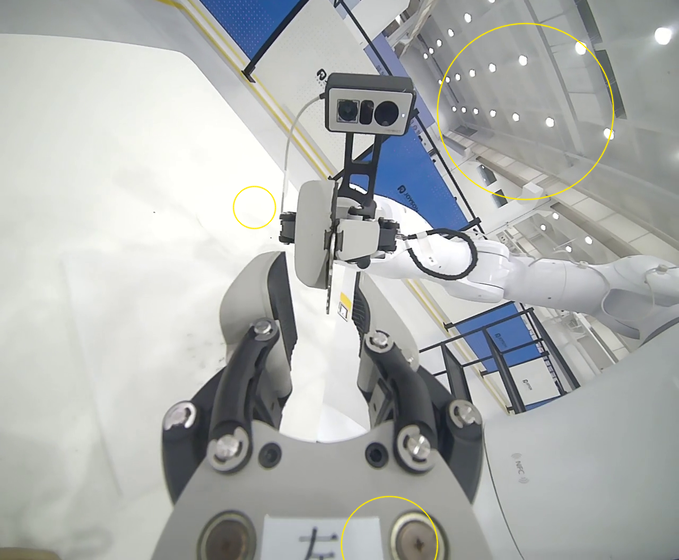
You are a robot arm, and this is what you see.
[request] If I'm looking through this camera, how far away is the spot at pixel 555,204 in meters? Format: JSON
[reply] {"estimate_m": 4.86}
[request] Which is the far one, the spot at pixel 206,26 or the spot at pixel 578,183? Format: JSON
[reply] {"estimate": "spot at pixel 578,183"}
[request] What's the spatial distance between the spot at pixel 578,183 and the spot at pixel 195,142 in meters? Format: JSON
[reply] {"estimate_m": 6.58}
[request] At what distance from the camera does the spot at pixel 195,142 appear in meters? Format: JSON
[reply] {"estimate_m": 0.40}
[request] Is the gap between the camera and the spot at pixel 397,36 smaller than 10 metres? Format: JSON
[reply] {"estimate": true}
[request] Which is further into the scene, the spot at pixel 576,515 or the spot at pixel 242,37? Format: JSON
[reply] {"estimate": "spot at pixel 242,37"}
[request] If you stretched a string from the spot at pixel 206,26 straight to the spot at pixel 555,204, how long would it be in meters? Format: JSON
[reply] {"estimate_m": 6.32}
